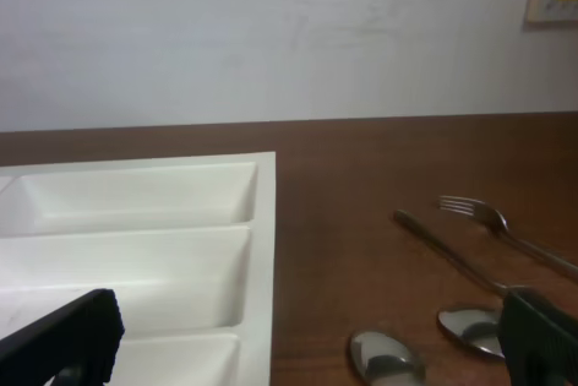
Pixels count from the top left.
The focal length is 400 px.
Lowering the maximum range of a depth filter until one of the slim silver metal fork located at column 473, row 208 or the spoon located at column 388, row 365 is dropped, which goes first?
Answer: the slim silver metal fork
Which side of the photo, bottom or top, should a crop start from so that the slim silver metal fork located at column 473, row 208 disappears before the spoon located at column 388, row 365?
Answer: top
Suppose the wrist-camera picture is spun 180 degrees. Of the spoon located at column 388, row 365 or the slim silver metal fork located at column 473, row 208, which ends up closer to the image's top?
Answer: the spoon
Which fits the blank to make this true, farther from or closer to: 'the spoon located at column 388, row 365 is ___ the camera than the slim silver metal fork located at column 473, row 208'?
Answer: closer to
